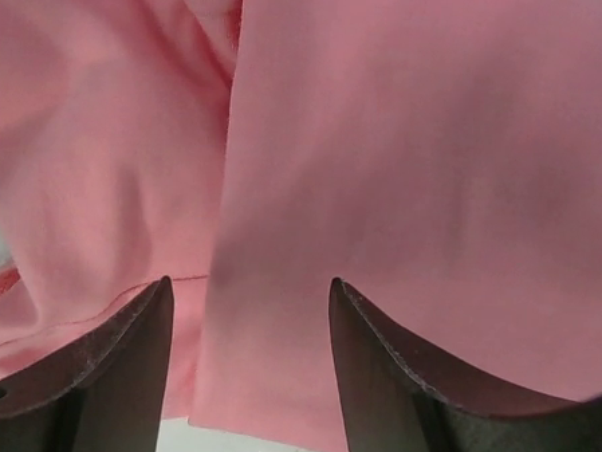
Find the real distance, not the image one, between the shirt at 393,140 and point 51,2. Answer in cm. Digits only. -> 10.6
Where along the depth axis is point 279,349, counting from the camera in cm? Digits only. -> 17.3
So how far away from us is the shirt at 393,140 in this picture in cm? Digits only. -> 15.0
